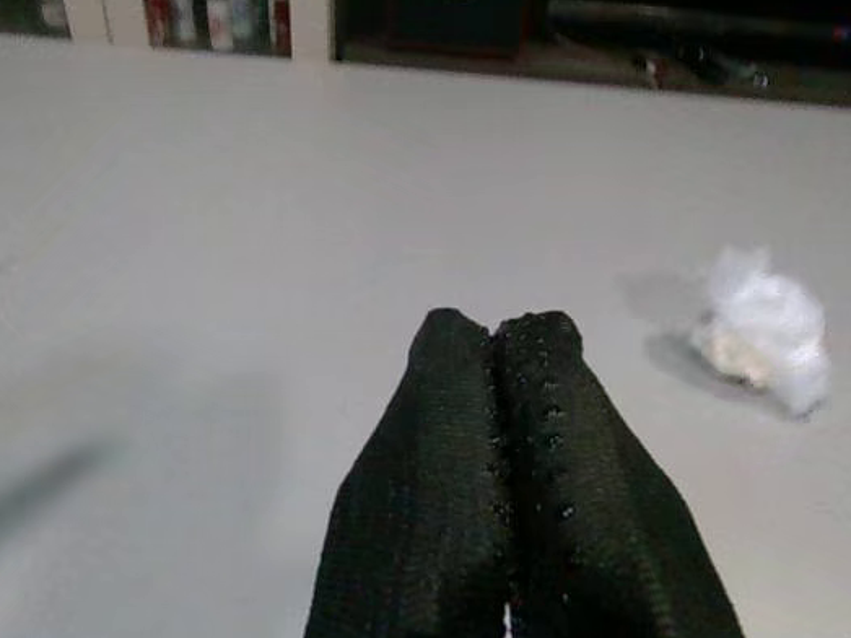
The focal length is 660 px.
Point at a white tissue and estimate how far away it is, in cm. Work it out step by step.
Pixel: (760, 329)
Edges: (742, 379), (798, 282)
Apparent size = sqrt((798 - 742)^2 + (379 - 282)^2) = 112 px
Physical size ≈ 4.3 cm
Depth = focal length * physical size / apparent size = 660 * 4.3 / 112 = 25.3 cm
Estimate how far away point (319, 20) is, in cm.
97.7
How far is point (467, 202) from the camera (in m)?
0.39
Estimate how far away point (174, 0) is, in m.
1.02
